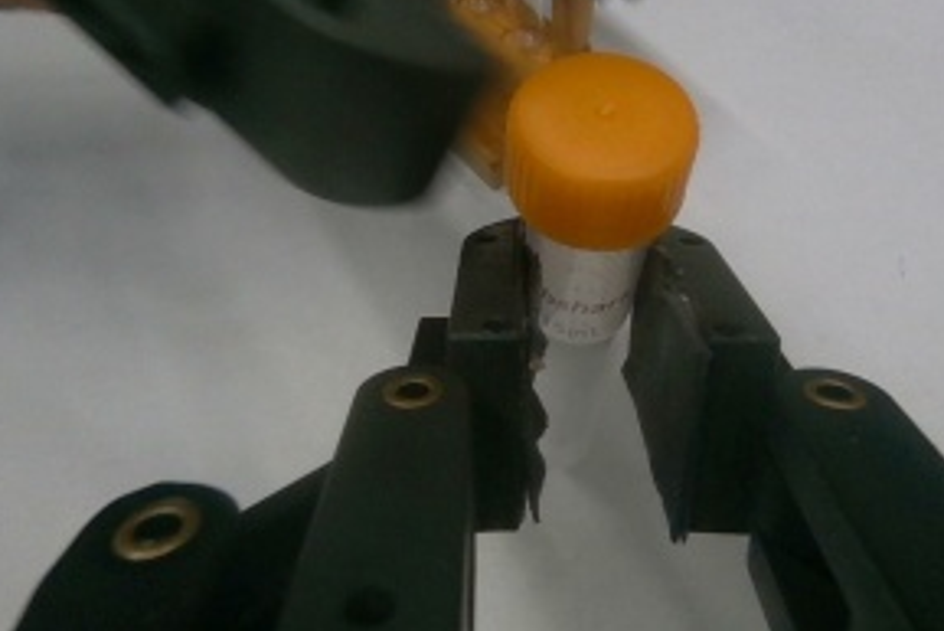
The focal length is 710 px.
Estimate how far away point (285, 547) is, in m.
0.063
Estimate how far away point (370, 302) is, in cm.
22.9
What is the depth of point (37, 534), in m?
0.186
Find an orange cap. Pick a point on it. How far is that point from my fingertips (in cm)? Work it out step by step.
Where the fingertips would meet: pixel (567, 286), depth: about 11.2 cm
Orange cap: pixel (602, 112), depth: about 6.4 cm
Ahead = object depth - fingertip depth = 6.4 - 11.2 = -4.8 cm
Right of the fingertips: about -0.1 cm
Down from the fingertips: about -1.8 cm
Distance = sqrt(ahead^2 + right^2 + down^2) = sqrt((-4.8)^2 + (-0.1)^2 + (-1.8)^2) = 5.1 cm
